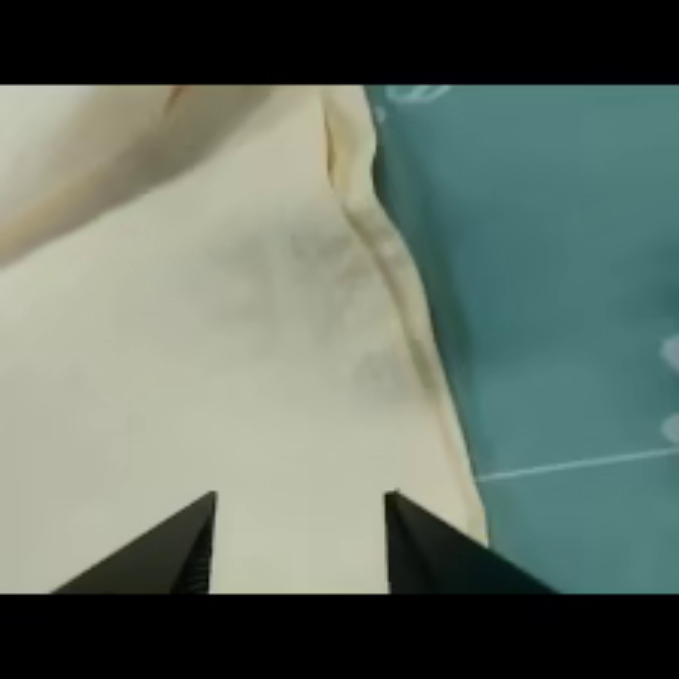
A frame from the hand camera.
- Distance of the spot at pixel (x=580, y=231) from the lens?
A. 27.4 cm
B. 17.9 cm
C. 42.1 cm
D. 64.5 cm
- B.
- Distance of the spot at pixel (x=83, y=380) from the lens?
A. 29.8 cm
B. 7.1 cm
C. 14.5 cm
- A.
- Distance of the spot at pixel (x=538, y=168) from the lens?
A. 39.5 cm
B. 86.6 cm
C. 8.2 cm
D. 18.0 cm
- D.
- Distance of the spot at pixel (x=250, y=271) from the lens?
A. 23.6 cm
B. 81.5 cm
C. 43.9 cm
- A.
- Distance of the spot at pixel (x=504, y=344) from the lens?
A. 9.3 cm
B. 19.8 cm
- B.
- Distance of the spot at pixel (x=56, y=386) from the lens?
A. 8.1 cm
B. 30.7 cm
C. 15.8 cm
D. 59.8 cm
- B.
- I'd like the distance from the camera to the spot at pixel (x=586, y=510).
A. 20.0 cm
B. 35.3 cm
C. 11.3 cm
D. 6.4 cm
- A.
